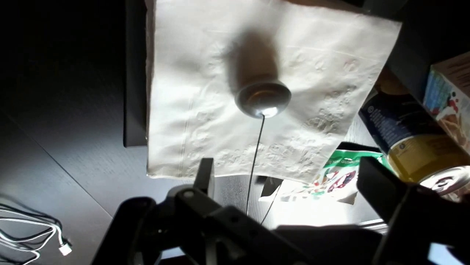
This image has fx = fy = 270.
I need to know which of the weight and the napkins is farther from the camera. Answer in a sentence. I think the napkins.
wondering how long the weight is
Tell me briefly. Around 4.0 cm long.
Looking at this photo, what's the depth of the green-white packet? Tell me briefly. About 44.8 cm.
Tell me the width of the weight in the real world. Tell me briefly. Something like 2.6 cm.
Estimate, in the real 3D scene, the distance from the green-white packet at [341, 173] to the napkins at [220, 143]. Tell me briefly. Roughly 29.0 cm.
